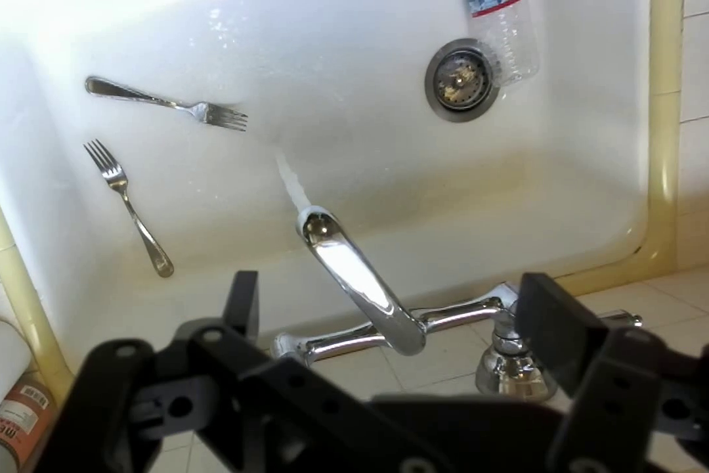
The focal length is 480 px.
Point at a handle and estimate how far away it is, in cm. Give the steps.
Position in the image: (163, 267)
Edge pixels: (123, 198), (169, 276)
Apparent size = sqrt((169 - 123)^2 + (276 - 198)^2) = 91 px
Physical size: about 12.9 cm
Depth = focal length * physical size / apparent size = 480 * 12.9 / 91 = 68.0 cm
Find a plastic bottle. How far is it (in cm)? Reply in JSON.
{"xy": [499, 23], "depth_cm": 62.7}
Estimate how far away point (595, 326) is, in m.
0.125
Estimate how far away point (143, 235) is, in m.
0.687
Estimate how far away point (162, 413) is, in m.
0.113
